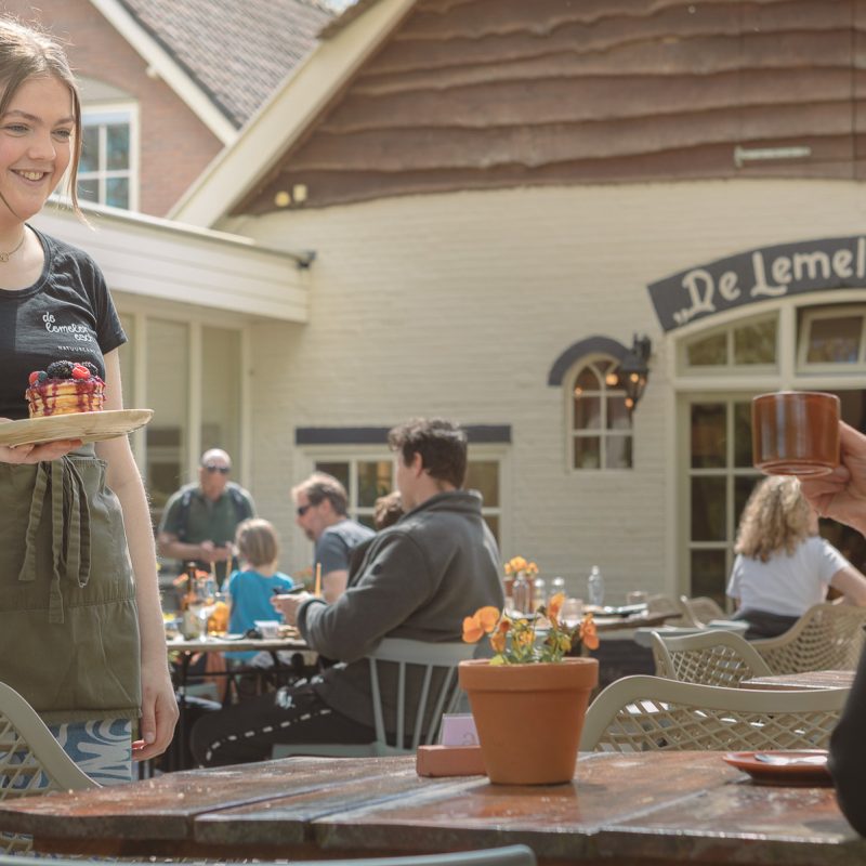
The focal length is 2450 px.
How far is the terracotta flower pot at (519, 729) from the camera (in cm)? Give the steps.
Edge pixels: (458, 681), (597, 681)
Actual span ≈ 18.4 cm
Span in pixels = 597 − 458 = 139 px
Distance from the camera = focal length × actual span / span in pixels = 2450 × 18.4 / 139 = 324.3 cm
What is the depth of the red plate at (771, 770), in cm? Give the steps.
Edge pixels: (726, 763), (828, 760)
Actual span ≈ 13.2 cm
Span in pixels = √((828 − 726)² + (763 − 760)²) = 102 px
Distance from the camera = focal length × actual span / span in pixels = 2450 × 13.2 / 102 = 317.1 cm
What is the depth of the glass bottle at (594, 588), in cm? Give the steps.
Edge pixels: (596, 565), (596, 606)
Actual span ≈ 24.5 cm
Span in pixels = 606 − 565 = 41 px
Distance from the camera = focal length × actual span / span in pixels = 2450 × 24.5 / 41 = 1464.0 cm
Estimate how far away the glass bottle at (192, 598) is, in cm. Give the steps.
Edge pixels: (192, 566), (191, 639)
Actual span ≈ 34.4 cm
Span in pixels = √((192 − 191)² + (639 − 566)²) = 73 px
Distance from the camera = focal length × actual span / span in pixels = 2450 × 34.4 / 73 = 1154.5 cm
